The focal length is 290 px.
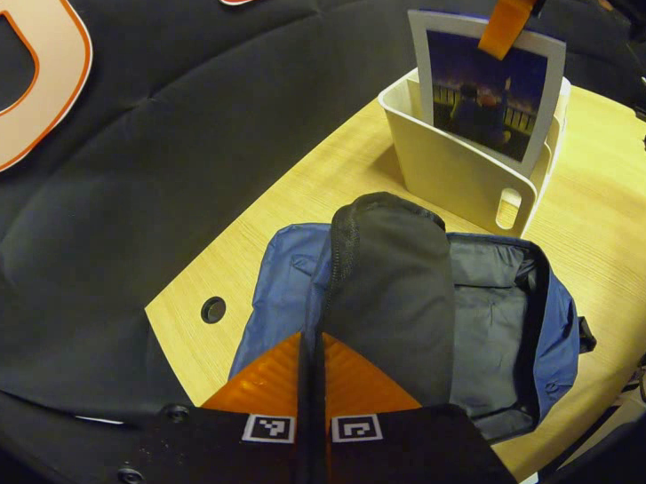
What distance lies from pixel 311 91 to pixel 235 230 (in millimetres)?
355

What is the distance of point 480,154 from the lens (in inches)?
10.56

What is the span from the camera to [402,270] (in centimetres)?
18.5

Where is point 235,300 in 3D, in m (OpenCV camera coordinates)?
(-0.154, 0.121, 0.483)

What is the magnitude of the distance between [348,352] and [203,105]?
1.328 ft

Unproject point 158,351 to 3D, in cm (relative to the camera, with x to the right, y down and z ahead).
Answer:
(-36.7, 29.3, 52.7)

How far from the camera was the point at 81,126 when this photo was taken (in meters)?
0.23

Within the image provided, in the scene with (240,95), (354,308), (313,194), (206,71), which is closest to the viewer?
(354,308)

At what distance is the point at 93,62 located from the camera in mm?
179

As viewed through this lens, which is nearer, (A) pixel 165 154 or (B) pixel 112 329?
(A) pixel 165 154

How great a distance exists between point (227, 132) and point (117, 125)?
0.610 feet

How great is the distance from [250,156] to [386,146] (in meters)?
0.28

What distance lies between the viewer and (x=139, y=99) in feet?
0.87

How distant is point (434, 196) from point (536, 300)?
0.796 feet

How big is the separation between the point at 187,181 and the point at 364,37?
505 mm

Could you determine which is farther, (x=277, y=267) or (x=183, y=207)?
(x=183, y=207)

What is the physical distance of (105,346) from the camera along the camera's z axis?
1.348ft

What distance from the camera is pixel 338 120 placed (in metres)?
0.60

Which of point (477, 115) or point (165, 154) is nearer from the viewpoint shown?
point (477, 115)

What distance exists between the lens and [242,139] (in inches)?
17.61

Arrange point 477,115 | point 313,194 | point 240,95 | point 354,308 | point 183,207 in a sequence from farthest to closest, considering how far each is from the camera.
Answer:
point 313,194
point 183,207
point 240,95
point 477,115
point 354,308

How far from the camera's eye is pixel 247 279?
1.633 ft

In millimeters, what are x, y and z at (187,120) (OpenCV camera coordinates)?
(-196, -200, 343)
